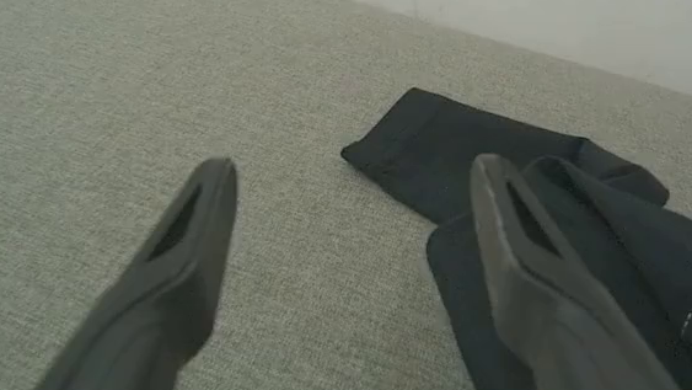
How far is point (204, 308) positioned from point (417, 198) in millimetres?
173

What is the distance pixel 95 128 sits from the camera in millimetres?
276

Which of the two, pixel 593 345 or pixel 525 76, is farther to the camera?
pixel 525 76

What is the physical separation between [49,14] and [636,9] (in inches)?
17.83

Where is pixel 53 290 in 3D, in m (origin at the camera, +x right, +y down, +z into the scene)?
(-0.098, 0.031, 0.215)

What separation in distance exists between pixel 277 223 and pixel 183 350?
15.7 centimetres

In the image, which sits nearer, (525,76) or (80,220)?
(80,220)

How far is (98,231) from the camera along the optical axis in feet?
0.767

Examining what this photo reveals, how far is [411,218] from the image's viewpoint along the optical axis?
250 millimetres

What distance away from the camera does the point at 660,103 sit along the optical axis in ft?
1.184

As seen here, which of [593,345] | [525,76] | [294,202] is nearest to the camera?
[593,345]

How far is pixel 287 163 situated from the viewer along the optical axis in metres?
0.269

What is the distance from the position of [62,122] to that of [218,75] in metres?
0.078

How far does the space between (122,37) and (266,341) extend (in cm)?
21.6

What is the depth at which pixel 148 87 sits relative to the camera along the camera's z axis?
0.304m

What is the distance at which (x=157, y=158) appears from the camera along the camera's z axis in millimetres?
264

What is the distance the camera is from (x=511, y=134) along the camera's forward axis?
0.274m

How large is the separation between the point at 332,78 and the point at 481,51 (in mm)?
120

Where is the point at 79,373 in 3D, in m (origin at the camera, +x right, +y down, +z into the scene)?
(-0.028, 0.019, 0.070)

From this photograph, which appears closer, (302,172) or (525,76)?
(302,172)

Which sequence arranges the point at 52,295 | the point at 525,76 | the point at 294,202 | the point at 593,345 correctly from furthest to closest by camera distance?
1. the point at 525,76
2. the point at 294,202
3. the point at 52,295
4. the point at 593,345

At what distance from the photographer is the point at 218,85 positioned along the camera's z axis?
31.2cm

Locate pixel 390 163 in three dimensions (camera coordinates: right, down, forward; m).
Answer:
(0.019, -0.014, 0.265)
